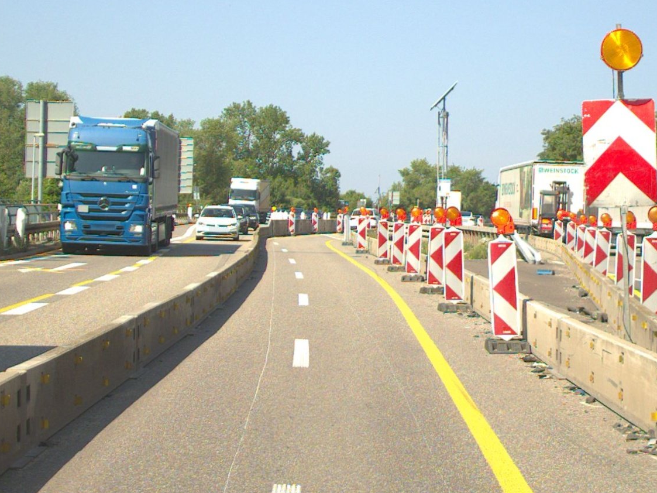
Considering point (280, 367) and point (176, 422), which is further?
point (280, 367)

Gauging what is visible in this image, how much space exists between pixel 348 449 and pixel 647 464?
190cm

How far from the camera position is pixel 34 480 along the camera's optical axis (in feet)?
36.7

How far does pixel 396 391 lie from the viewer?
1668 cm

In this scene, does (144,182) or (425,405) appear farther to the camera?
(144,182)

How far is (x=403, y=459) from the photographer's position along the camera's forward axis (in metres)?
12.3

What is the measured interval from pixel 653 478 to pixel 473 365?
8.28 m

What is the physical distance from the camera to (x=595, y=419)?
47.8 feet

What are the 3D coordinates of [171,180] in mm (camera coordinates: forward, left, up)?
(58200, 4542, 1890)

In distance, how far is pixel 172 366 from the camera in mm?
19020

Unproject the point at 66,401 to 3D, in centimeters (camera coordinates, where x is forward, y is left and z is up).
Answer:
(1275, 166, -97)

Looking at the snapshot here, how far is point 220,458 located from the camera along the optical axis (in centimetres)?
1240

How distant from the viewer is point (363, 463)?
475 inches

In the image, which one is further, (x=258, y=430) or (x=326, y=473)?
(x=258, y=430)

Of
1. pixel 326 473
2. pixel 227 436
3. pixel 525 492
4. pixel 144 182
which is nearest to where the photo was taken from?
pixel 525 492

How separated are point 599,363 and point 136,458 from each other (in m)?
5.27

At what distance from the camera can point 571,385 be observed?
17.4m

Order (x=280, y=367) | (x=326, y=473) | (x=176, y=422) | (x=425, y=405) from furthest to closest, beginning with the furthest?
(x=280, y=367) → (x=425, y=405) → (x=176, y=422) → (x=326, y=473)

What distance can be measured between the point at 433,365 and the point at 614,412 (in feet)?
14.6

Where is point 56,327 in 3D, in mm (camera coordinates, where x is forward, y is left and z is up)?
(24839, 3356, -989)

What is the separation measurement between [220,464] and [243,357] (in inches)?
321

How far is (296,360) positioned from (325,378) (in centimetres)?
210

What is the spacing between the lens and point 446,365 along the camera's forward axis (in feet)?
64.3
